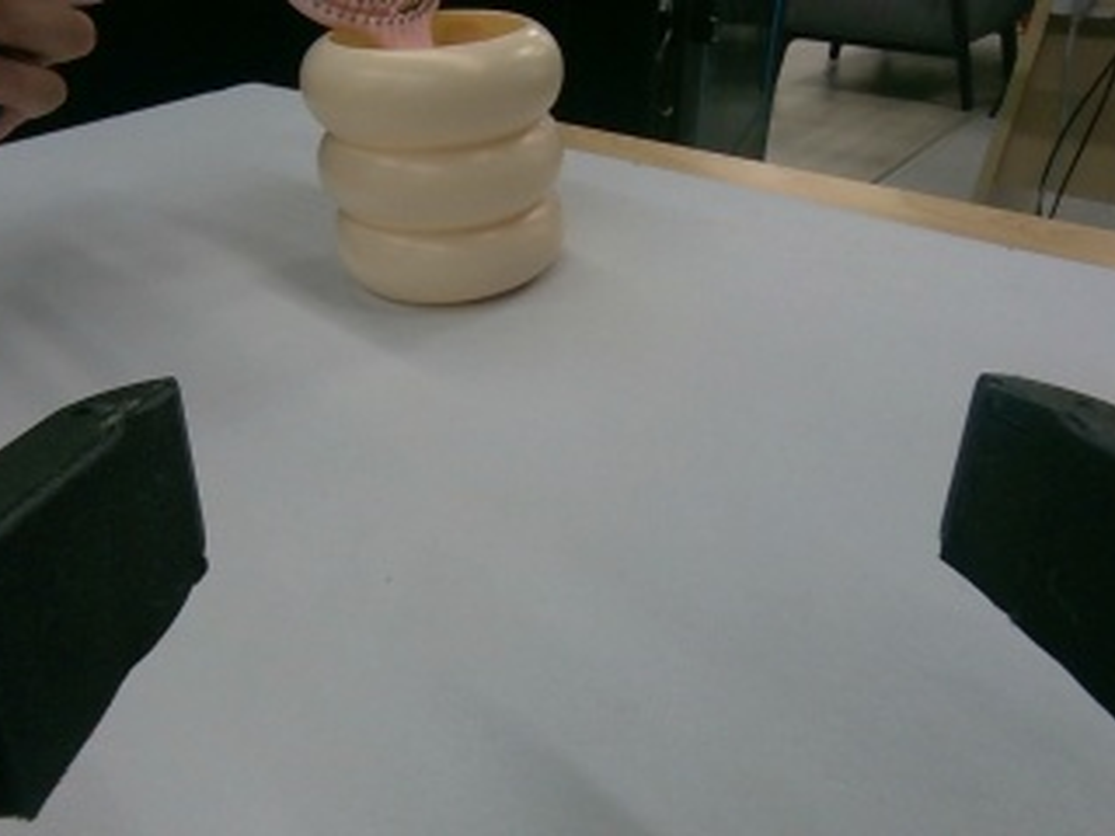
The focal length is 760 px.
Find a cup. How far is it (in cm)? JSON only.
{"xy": [437, 165], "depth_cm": 28.1}
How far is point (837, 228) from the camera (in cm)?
36.3
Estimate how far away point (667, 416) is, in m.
0.250
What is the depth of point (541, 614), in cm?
18.8
